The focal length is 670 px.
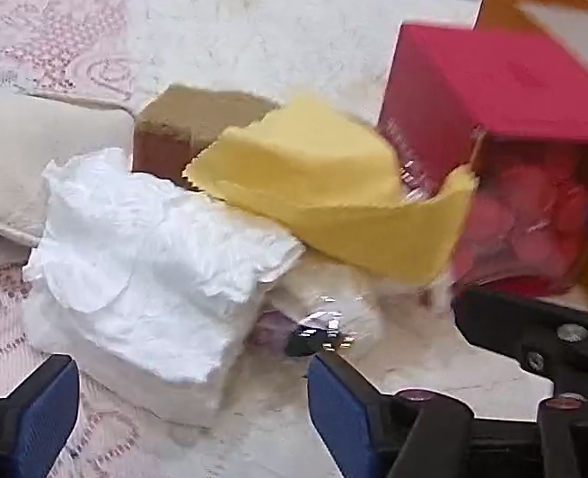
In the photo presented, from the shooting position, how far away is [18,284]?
32.7cm

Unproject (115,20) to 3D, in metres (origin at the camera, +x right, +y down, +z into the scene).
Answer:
(-0.156, -0.196, 0.563)

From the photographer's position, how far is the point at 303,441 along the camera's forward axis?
0.955 feet

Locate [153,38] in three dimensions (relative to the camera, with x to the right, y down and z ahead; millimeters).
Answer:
(-117, -171, 545)

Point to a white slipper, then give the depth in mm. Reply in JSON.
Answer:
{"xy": [21, 156], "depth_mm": 326}

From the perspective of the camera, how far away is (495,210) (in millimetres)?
336

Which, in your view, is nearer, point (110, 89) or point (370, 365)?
point (370, 365)

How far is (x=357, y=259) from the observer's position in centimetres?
30.0

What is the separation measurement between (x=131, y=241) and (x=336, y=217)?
0.288 feet

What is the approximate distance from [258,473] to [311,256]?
3.88 inches

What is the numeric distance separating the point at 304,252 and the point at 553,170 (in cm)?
14.3

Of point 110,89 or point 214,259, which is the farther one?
point 110,89

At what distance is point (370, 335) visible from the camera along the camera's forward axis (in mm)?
296

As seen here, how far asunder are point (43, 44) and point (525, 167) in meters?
0.390

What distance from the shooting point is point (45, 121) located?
0.356 meters

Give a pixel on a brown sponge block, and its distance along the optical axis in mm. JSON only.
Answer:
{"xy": [192, 134], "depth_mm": 308}

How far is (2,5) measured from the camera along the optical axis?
0.563m

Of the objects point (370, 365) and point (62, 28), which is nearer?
point (370, 365)

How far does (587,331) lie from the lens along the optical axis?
0.507ft

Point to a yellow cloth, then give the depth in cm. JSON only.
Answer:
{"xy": [327, 183], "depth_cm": 29.6}

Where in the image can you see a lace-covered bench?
(13, 39)
